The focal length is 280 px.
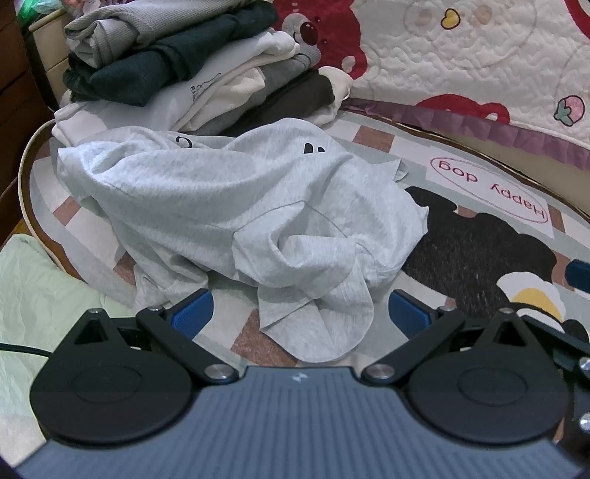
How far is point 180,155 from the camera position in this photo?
23.4cm

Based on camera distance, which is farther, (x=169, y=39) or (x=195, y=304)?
(x=169, y=39)

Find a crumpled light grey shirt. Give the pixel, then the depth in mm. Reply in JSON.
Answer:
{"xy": [236, 217], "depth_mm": 260}

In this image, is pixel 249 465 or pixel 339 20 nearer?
pixel 249 465

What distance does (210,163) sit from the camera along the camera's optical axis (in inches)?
9.80

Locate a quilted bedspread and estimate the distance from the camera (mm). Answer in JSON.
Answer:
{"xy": [472, 66], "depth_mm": 357}

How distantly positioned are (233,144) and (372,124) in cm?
32.0

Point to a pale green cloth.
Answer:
[41, 295]

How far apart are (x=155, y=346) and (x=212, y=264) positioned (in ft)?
0.638

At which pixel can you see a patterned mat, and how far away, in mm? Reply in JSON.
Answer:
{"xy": [457, 158], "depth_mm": 436}

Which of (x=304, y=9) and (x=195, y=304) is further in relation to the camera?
(x=304, y=9)

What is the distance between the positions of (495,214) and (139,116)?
0.516 metres

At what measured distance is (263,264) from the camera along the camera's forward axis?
247 millimetres

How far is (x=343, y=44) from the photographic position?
1.573 feet

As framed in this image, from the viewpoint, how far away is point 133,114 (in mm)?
255

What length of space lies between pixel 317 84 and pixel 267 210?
0.291 meters

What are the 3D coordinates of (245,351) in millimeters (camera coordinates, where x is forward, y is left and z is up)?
(247, 51, -113)

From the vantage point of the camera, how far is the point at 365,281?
0.850ft

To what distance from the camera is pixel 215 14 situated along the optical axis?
24.6cm

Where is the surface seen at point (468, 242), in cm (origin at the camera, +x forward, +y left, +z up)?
(32.7, -23.5, -1.0)

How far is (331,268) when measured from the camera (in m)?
0.247
